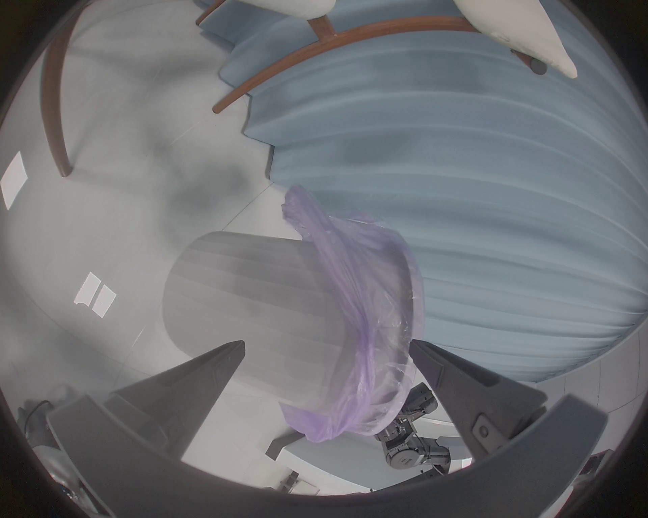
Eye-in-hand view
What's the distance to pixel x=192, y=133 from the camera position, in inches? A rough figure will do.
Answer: Its depth is about 13in.
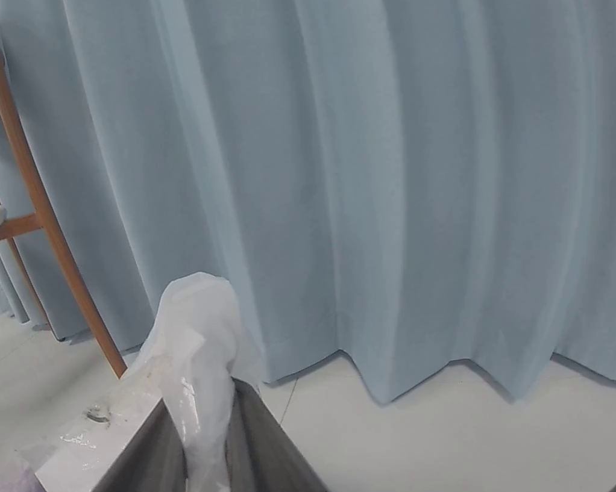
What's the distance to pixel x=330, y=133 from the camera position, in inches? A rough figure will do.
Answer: Its depth is about 16in.
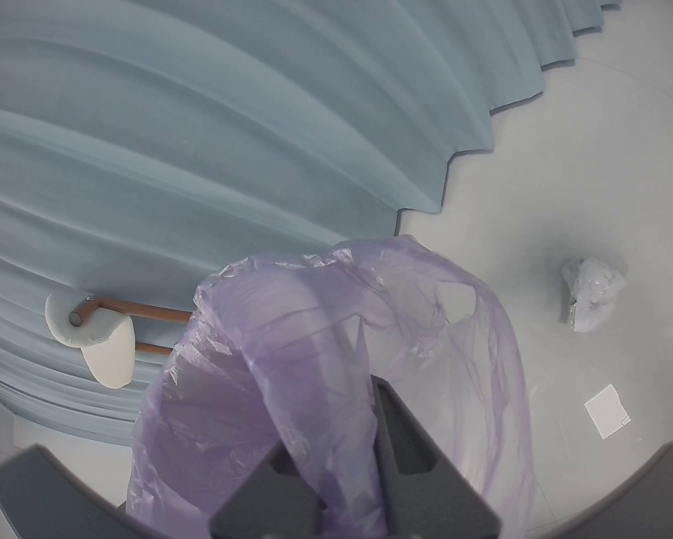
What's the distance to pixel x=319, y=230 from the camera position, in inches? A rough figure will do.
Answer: Its depth is about 20in.
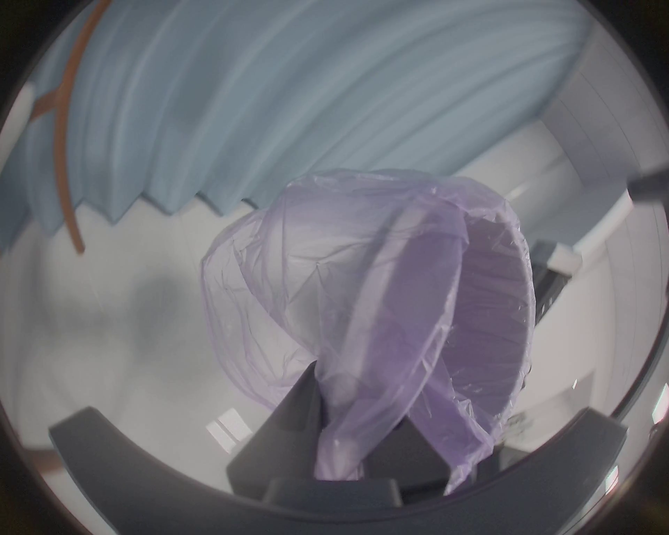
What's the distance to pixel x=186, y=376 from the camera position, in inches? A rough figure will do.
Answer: Its depth is about 12in.
